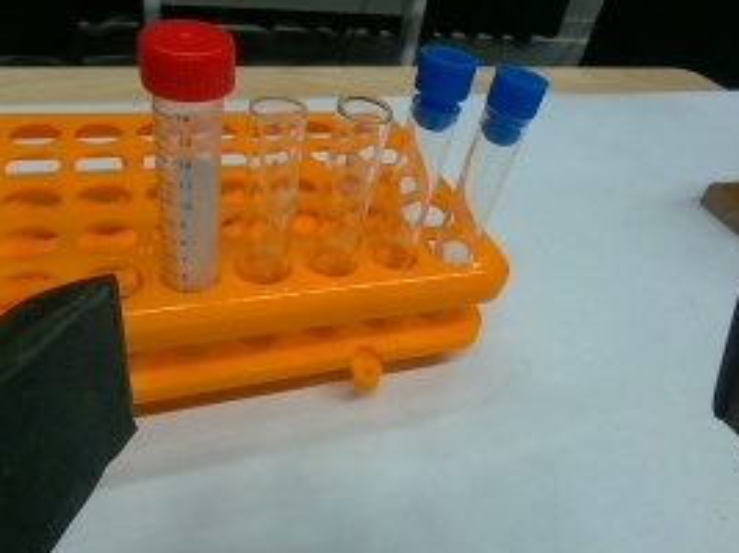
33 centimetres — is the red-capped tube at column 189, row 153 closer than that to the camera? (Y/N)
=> Y
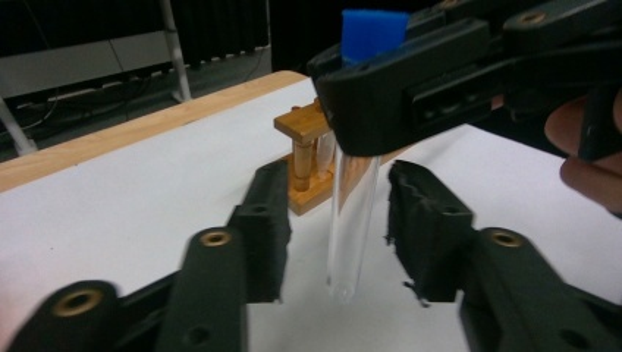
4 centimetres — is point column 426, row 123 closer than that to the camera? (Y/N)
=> N
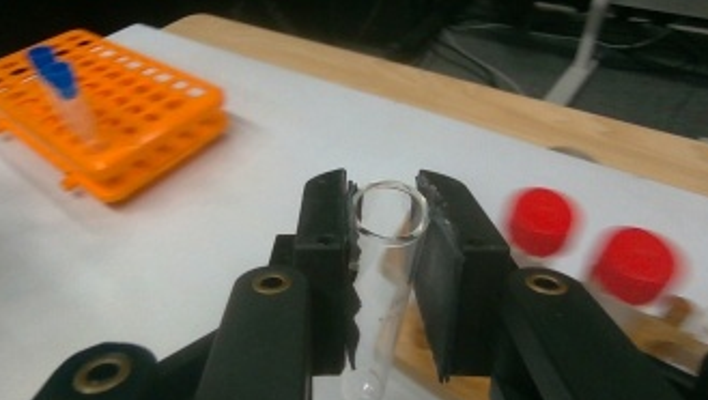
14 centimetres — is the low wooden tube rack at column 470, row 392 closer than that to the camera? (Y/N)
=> N
